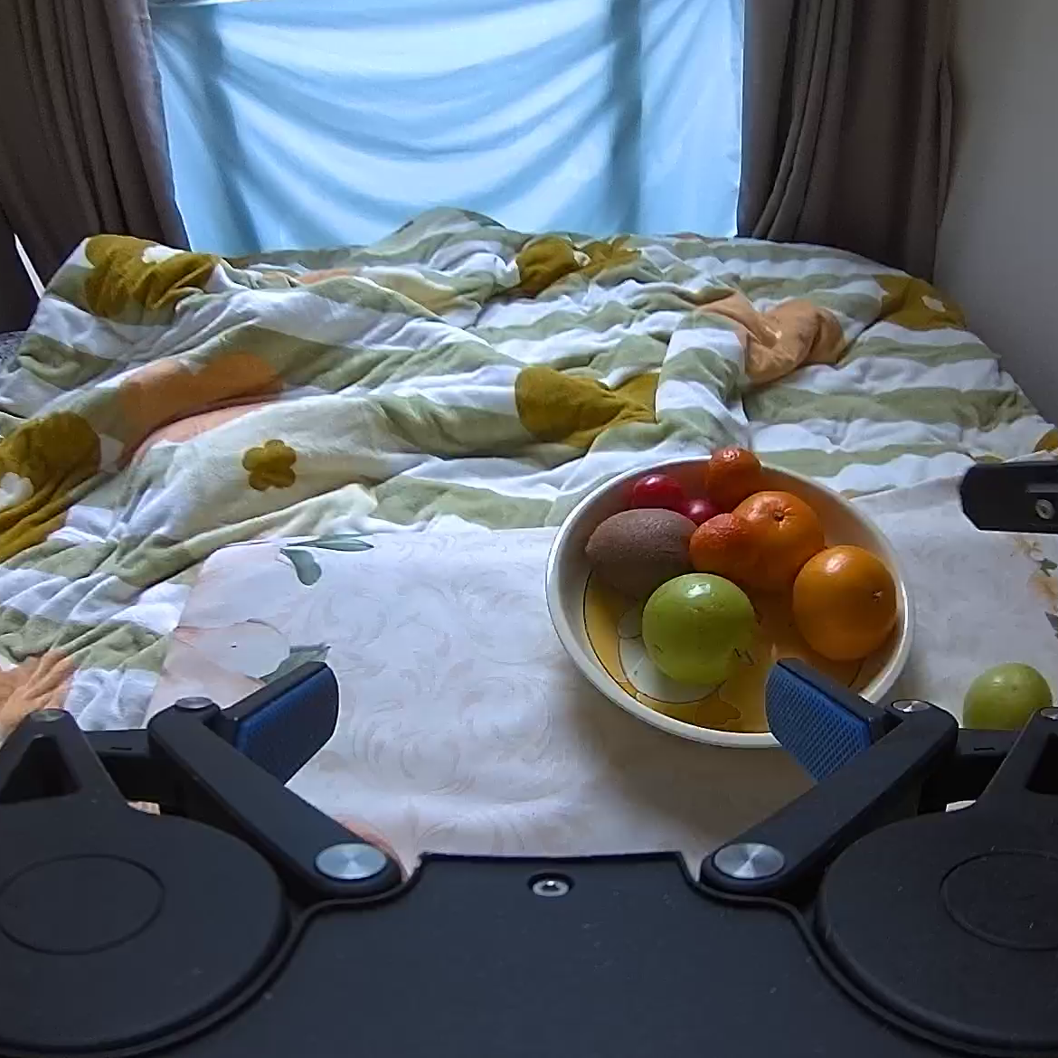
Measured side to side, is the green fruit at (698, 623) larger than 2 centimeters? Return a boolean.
true

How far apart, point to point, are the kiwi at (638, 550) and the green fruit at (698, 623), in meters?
In the real scene, the kiwi at (638, 550) and the green fruit at (698, 623) are separated by 0.062 meters, point to point.

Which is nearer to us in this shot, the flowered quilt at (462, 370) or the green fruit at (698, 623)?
Checking the flowered quilt at (462, 370) against the green fruit at (698, 623), the one with less depth is the green fruit.

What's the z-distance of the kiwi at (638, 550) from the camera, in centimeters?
The range from the camera to the kiwi at (638, 550) is 34.9 centimeters.

